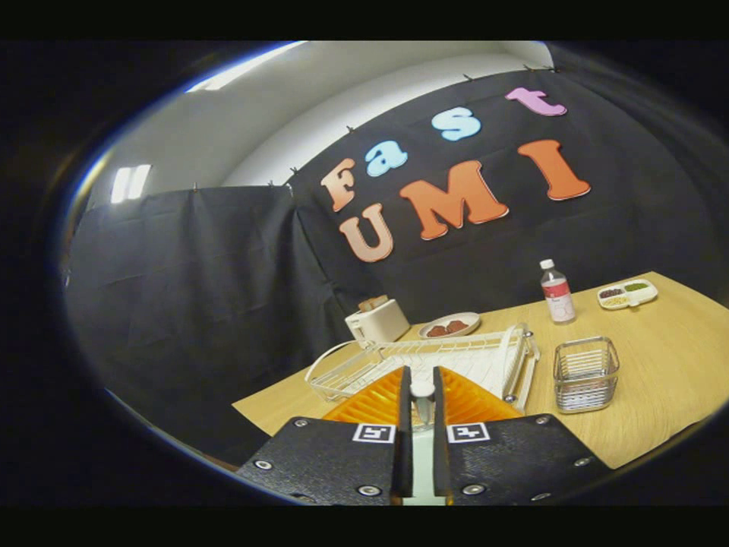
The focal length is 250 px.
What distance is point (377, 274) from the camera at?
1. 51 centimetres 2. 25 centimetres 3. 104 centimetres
3
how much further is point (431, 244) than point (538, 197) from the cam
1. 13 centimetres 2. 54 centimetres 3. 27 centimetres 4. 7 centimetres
3
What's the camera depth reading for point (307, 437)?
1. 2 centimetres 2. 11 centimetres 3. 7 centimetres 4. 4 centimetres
3
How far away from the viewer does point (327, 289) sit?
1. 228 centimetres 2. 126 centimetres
2
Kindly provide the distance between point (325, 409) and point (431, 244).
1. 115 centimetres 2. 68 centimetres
2
